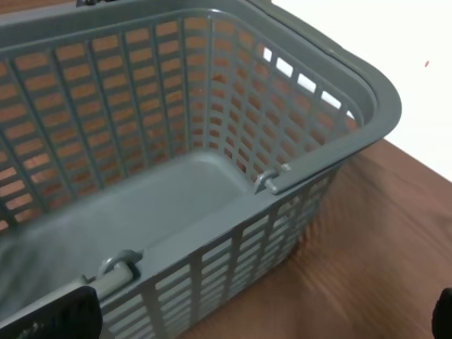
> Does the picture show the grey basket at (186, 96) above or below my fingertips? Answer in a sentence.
In the picture, the grey basket at (186, 96) is above the fingertips.
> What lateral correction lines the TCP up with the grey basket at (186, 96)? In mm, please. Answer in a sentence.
The lateral move that lines the hand up with the grey basket at (186, 96) is 109 mm to the left.
